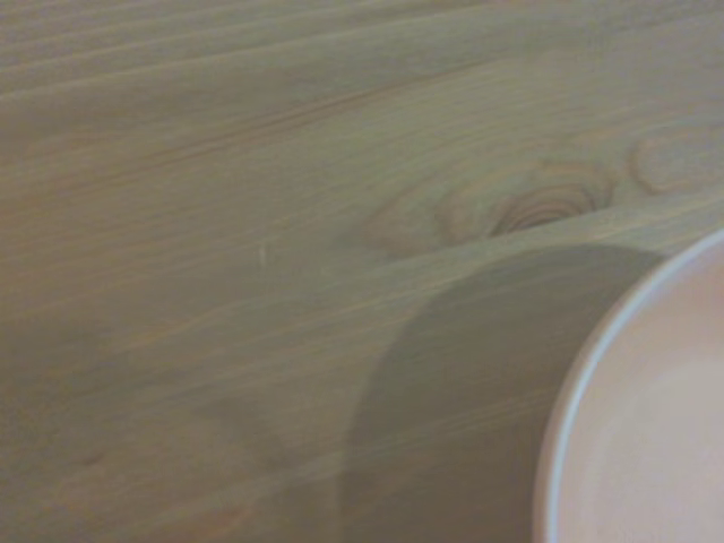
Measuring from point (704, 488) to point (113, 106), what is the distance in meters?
0.172

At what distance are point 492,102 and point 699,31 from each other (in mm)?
64

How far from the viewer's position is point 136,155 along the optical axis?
6.84 inches

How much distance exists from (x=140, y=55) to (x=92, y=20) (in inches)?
0.61

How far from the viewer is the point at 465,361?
173 millimetres

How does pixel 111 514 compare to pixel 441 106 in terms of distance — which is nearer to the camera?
pixel 111 514

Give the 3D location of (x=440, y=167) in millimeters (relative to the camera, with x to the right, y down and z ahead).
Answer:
(21, -28, 181)

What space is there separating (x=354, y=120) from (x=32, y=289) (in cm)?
8.9

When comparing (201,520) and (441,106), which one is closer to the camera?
(201,520)

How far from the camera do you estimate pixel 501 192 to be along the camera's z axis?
182 millimetres

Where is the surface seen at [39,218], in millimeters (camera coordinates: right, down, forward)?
(-77, -14, 168)

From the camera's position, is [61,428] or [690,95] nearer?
[61,428]

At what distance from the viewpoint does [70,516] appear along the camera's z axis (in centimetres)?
15.6

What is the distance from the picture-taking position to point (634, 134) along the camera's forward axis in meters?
0.188

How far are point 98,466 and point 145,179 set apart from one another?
6.9cm

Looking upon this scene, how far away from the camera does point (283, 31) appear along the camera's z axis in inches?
7.23

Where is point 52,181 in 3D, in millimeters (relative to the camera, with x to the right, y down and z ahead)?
(-75, -23, 170)

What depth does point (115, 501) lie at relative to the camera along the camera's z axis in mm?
158

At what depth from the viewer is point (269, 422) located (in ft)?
0.541

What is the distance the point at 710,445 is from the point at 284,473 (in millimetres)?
103

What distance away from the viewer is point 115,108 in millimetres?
175
